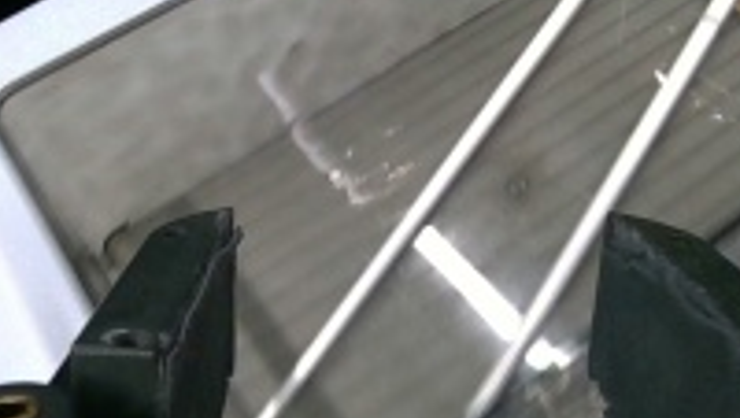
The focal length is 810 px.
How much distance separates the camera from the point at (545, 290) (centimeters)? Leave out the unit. 25.0
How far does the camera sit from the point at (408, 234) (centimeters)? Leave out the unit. 26.7
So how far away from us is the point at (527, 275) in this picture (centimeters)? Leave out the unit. 25.3
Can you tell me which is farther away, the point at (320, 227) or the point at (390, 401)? point at (320, 227)
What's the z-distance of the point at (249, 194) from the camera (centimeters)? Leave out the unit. 28.6
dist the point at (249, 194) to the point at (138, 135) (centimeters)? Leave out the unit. 4.5
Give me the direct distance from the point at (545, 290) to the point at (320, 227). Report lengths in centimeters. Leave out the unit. 7.7
